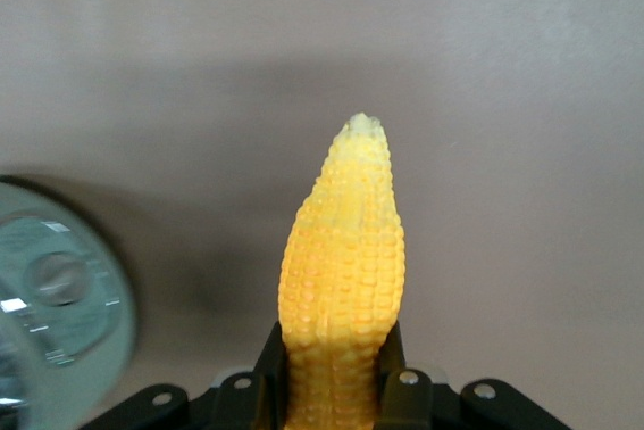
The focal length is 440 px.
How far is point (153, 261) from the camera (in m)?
0.416
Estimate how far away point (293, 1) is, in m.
0.341
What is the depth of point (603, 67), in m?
0.334
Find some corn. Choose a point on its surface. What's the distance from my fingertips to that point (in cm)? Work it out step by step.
Where the fingertips would meet: at (337, 340), depth ≈ 16.4 cm
Corn: at (342, 278), depth ≈ 13.4 cm
Forward = object depth - fingertip depth = 13.4 - 16.4 = -3.0 cm
Right of the fingertips ≈ 0.4 cm
Down from the fingertips ≈ -3.0 cm
Distance = √(forward² + right² + down²) = √((-3.0)² + 0.4² + (-3.0)²) = 4.3 cm
